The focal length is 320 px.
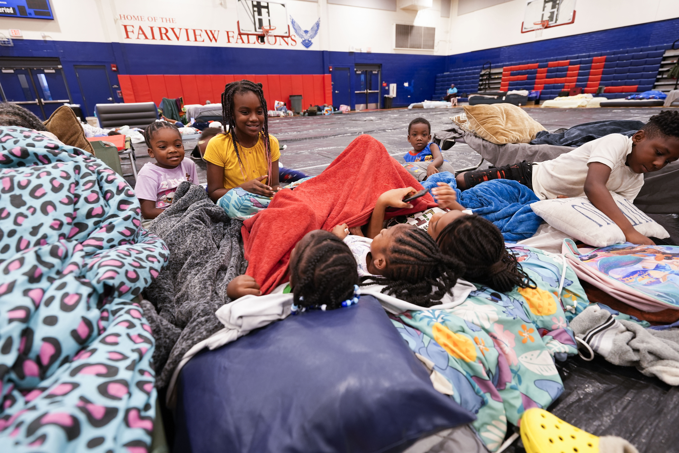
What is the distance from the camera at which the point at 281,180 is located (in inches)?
105

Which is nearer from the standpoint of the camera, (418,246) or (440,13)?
(418,246)

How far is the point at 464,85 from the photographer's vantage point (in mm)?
14352

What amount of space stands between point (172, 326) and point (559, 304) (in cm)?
132

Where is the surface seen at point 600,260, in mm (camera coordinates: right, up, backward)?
(1130, -145, -1375)

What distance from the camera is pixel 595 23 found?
10.4 meters

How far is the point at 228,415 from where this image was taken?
0.67 metres

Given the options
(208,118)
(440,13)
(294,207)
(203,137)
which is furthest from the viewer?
(440,13)

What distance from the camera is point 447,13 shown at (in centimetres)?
1480

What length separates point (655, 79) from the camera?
29.9ft

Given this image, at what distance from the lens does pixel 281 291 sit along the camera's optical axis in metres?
1.15

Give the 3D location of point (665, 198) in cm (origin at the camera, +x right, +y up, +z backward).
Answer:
(193, 16, -188)

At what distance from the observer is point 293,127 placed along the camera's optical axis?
24.8 ft

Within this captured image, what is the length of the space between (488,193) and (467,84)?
1448 centimetres

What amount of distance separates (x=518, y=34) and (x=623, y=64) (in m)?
4.05

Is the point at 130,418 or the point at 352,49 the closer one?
the point at 130,418

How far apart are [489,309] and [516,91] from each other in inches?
501

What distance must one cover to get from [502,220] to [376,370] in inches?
62.1

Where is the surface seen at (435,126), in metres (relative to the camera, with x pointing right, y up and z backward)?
(2.07, 2.16, -6.83)

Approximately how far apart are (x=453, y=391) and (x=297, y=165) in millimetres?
3243

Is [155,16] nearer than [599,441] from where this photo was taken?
No

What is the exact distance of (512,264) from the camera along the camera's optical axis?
119cm

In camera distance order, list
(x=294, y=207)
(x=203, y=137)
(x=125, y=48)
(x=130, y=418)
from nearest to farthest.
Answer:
(x=130, y=418)
(x=294, y=207)
(x=203, y=137)
(x=125, y=48)
